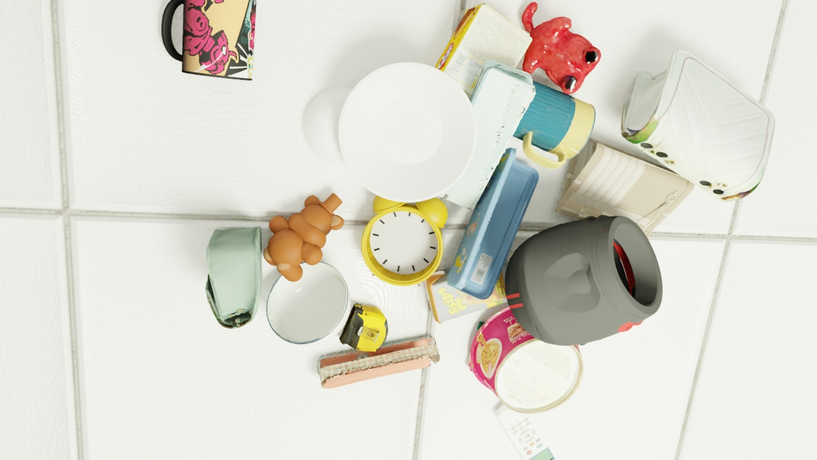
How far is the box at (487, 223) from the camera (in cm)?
81.7
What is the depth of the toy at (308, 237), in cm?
79.8
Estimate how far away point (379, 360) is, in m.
0.860
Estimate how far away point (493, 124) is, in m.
0.744
